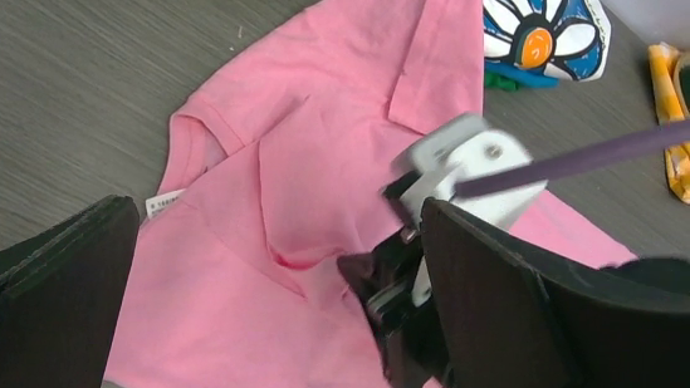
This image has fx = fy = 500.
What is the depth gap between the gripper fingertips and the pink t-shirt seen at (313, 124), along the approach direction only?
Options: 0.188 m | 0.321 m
0.188 m
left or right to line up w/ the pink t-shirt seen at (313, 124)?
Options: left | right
right
